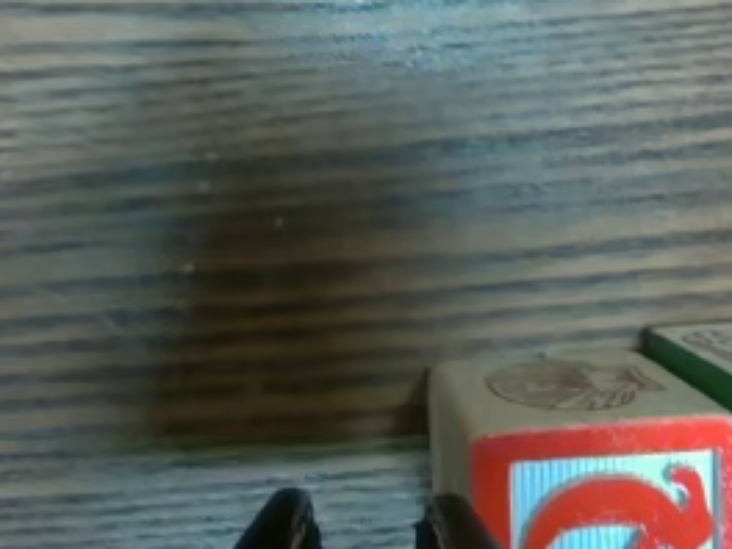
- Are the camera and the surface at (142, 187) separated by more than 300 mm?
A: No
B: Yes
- A: No
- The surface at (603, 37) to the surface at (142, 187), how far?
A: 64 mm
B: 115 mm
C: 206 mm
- A: 64 mm
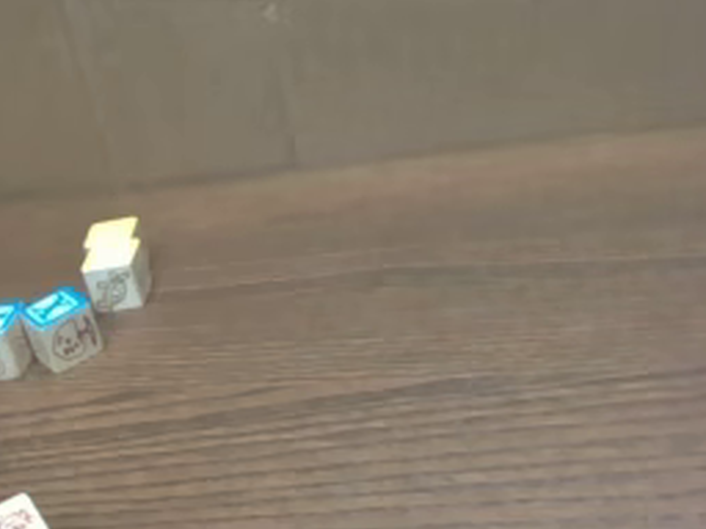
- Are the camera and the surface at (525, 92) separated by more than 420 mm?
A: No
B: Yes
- B: Yes
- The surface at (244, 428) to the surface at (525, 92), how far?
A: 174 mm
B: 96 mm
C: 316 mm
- C: 316 mm
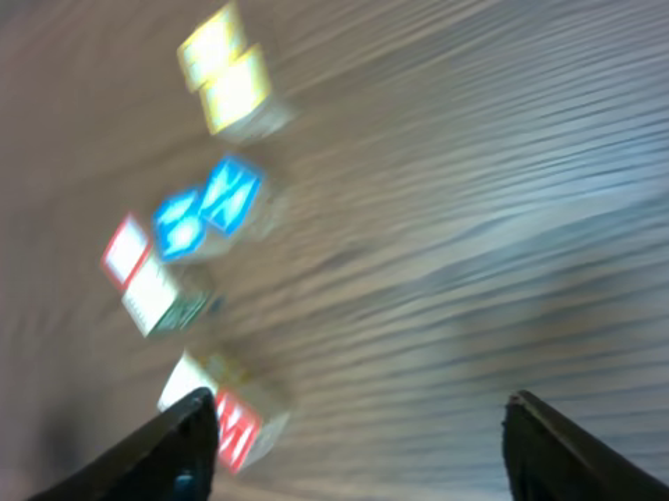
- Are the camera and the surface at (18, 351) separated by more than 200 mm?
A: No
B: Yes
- B: Yes
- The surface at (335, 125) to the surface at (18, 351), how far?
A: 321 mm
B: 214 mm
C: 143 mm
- A: 321 mm
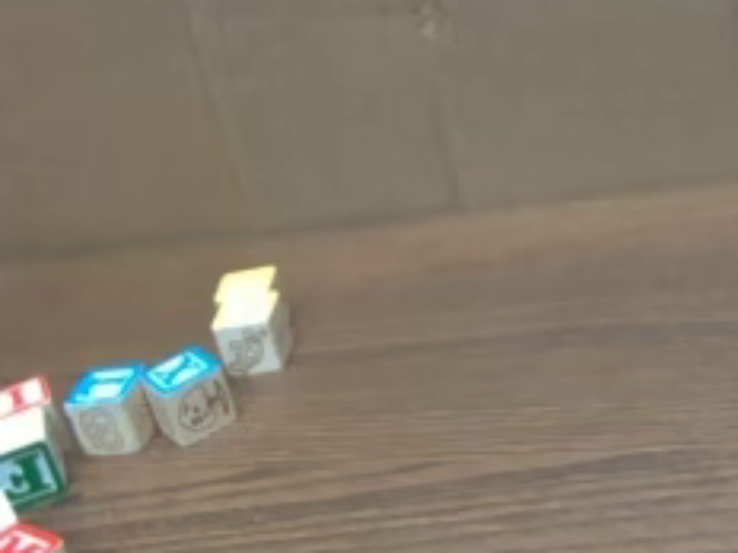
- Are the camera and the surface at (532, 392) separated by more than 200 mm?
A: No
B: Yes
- B: Yes
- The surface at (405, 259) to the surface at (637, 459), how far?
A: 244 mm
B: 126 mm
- A: 244 mm
